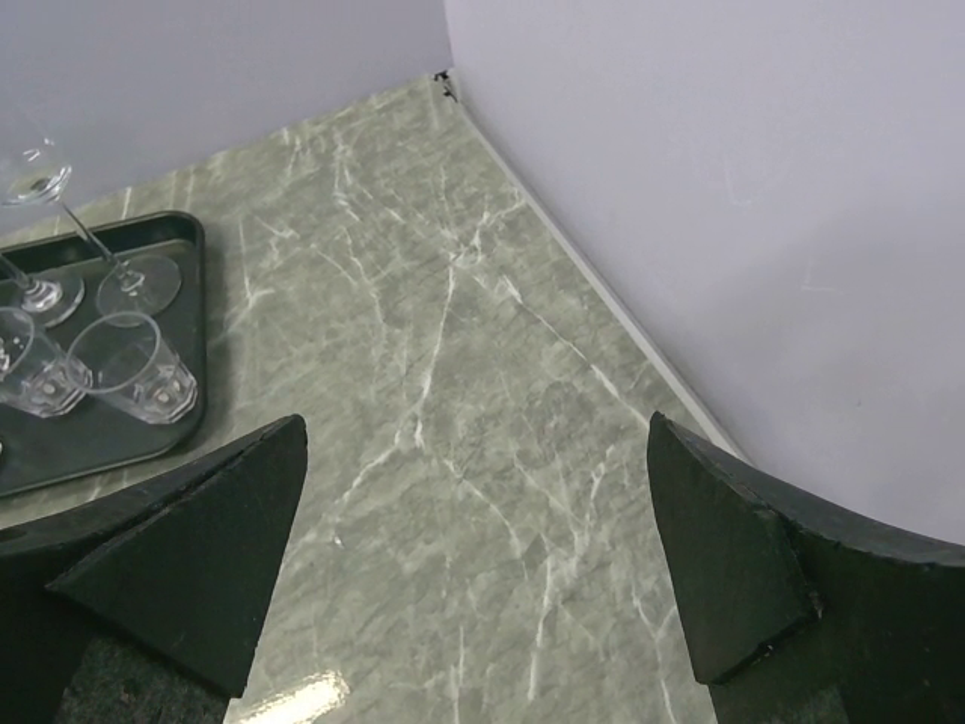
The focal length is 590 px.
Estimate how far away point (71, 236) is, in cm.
51.8
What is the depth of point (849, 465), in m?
0.341
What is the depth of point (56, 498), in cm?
42.4
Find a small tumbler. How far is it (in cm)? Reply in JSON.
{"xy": [153, 395], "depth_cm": 43.3}
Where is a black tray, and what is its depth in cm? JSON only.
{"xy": [95, 438], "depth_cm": 44.4}
